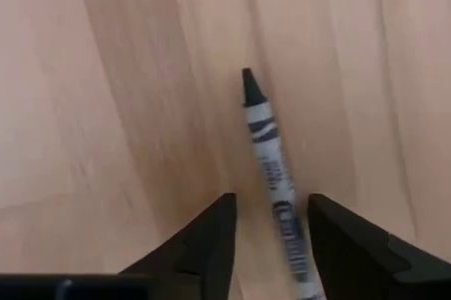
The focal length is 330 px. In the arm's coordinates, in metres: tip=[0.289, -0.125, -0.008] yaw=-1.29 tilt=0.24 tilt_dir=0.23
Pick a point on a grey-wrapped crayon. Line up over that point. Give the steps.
Grey-wrapped crayon: at (273, 163)
Spot straight below the gripper: (276, 204)
Error right in the picture: about -0.002 m
Error up in the picture: about 0.014 m
Picture right, in the arm's axes = (cos(yaw), sin(yaw)) = (cos(-1.29), sin(-1.29)) = (0.277, -0.961)
Picture up, in the arm's axes = (-sin(yaw), cos(yaw)) = (0.961, 0.277)
Move = error right * picture right + error up * picture up = -0.002 * (0.277, -0.961) + 0.014 * (0.961, 0.277) = (0.013, 0.006) m
New position = tip + move = (0.289, -0.125) + (0.013, 0.006) = (0.302, -0.119) m
Length of the move = sqrt(0.013^2 + 0.006^2) = 0.014 m
Lined up already (within 0.02 m)? 0.014 < 0.02, so yes
